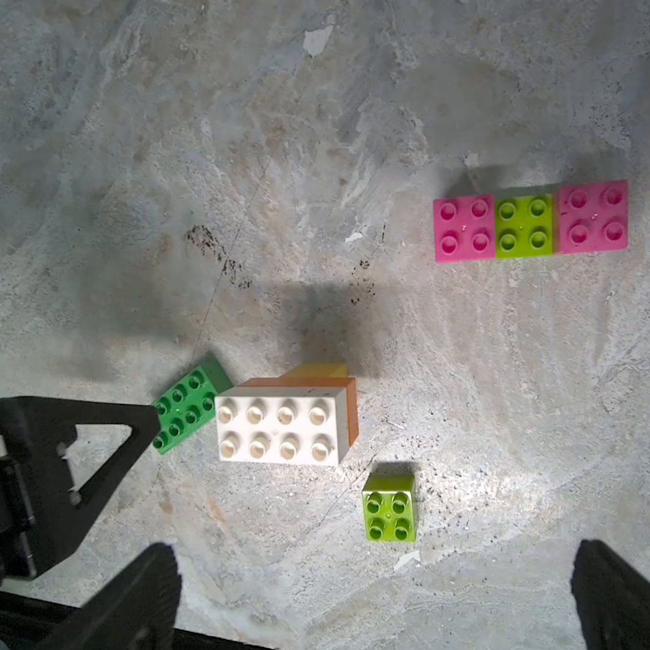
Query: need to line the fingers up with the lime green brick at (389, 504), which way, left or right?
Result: right
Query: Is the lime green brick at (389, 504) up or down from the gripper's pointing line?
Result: down
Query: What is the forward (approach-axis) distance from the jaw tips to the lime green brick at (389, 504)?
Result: 12.5 centimetres
